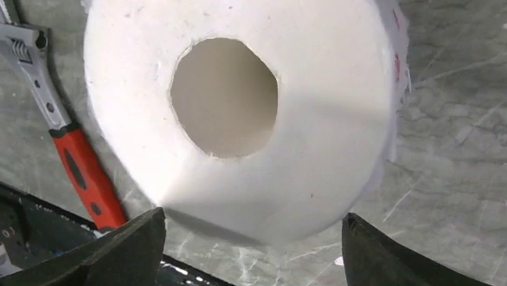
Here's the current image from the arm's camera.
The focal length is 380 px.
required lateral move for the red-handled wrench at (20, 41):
Left
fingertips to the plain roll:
5.4cm
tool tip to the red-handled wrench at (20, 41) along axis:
17.9cm
